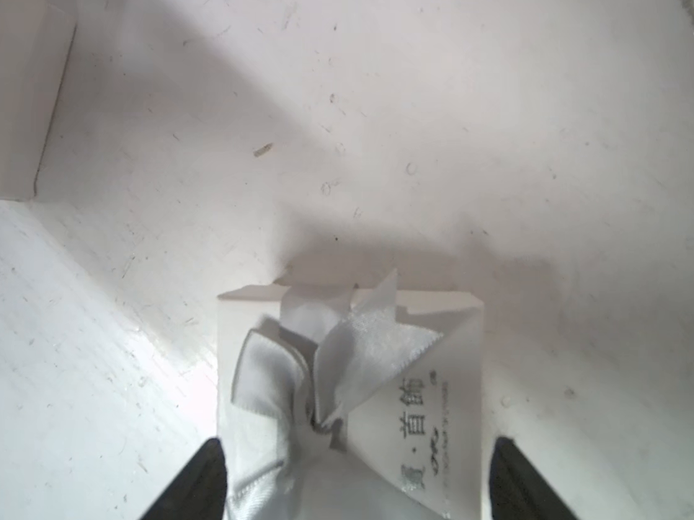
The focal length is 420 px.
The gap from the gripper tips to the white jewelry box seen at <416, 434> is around 26 mm.
